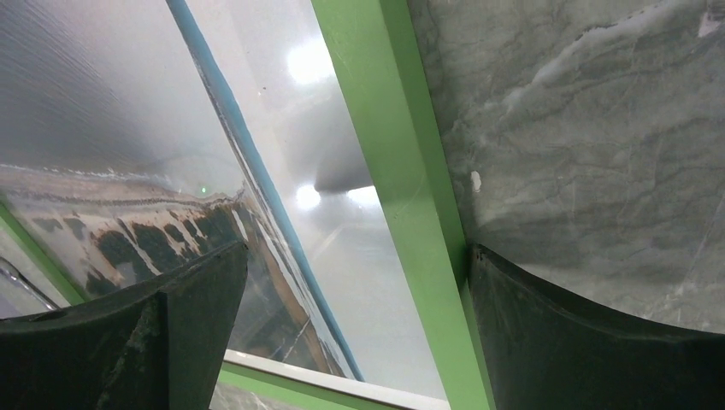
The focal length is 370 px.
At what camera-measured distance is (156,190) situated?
216 millimetres

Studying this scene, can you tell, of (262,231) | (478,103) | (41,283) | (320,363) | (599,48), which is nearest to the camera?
(599,48)

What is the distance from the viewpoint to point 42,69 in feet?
0.655

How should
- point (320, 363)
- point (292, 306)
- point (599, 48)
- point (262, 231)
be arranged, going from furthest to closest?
point (320, 363) > point (292, 306) > point (262, 231) > point (599, 48)

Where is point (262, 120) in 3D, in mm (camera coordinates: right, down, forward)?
(-45, -35, 156)

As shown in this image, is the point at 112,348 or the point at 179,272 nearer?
the point at 112,348

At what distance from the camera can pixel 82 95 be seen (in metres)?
0.197

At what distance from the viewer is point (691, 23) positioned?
0.088 m

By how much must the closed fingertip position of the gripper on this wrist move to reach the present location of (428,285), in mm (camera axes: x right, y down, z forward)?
(30, 15, 1)

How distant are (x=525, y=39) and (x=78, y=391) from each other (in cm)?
13.1

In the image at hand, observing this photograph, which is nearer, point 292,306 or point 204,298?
point 204,298

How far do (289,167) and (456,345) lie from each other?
0.350 ft

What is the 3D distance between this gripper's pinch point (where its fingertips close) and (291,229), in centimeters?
4.9

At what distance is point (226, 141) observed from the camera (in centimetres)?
17.1

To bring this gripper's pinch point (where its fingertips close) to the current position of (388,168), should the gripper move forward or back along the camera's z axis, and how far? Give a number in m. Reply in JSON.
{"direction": "back", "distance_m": 0.019}

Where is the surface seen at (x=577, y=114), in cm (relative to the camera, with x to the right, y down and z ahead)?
(6.2, -2.6, 10.9)

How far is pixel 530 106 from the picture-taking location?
113 millimetres

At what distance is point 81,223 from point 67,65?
15.2cm

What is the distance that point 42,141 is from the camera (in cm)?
24.3

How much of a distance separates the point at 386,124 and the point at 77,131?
0.673 feet

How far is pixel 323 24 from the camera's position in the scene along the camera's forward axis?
4.51 inches

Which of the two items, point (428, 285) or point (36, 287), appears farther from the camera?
point (36, 287)

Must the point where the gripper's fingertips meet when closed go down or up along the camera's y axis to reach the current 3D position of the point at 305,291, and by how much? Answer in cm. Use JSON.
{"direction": "down", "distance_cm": 3.1}

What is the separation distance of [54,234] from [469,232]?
0.370 meters

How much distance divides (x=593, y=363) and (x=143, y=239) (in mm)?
278

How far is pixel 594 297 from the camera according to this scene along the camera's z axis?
0.139m

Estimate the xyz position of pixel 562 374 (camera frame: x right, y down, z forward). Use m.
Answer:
(0.039, 0.035, 0.075)
